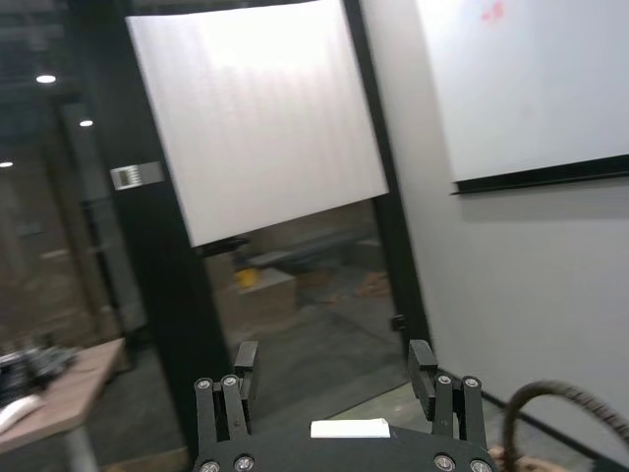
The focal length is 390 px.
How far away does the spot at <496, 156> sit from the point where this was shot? 1.406 m
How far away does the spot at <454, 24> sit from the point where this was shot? 1.431 m
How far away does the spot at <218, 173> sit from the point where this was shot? 1.704 m
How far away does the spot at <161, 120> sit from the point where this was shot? 1.621 m
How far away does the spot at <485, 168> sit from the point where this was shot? 1.475 m
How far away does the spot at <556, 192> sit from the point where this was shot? 1.245 m
